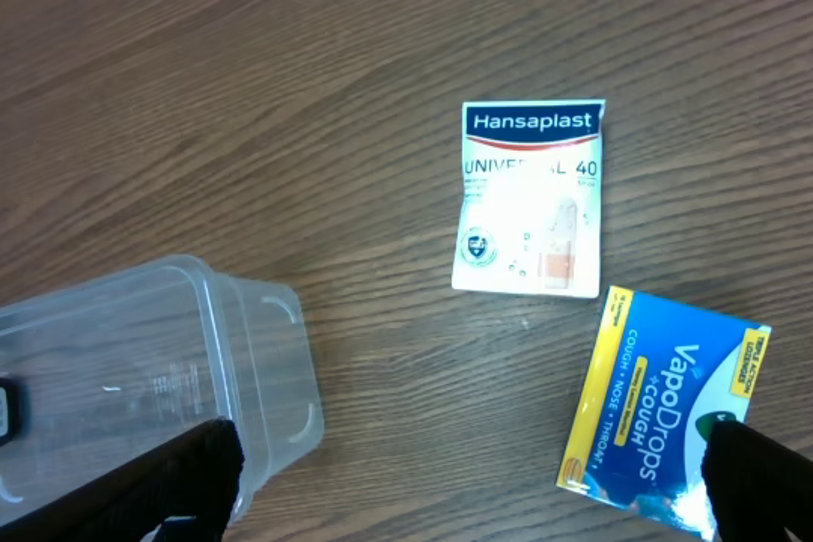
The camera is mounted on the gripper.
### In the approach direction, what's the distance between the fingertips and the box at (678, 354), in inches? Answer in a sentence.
That'd be 5.4 inches.

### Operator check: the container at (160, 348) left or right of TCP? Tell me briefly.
Left for the container at (160, 348).

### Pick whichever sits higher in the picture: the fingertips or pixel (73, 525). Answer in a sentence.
In the picture, the fingertips appear higher than pixel (73, 525).

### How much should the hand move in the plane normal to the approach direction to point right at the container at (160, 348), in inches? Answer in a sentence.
Move the gripper 8.8 inches to the left and 5.0 inches down.

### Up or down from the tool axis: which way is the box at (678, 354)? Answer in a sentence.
In gripper coordinates, pointing straight at the box at (678, 354) requires the gripper to move down.

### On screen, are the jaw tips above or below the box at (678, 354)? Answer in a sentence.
The jaw tips appear below the box at (678, 354) in the picture.

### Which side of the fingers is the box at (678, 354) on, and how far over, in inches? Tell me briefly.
Best guess: 4.2 inches to the right.

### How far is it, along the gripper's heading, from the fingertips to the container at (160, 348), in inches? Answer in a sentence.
It's 8.8 inches.

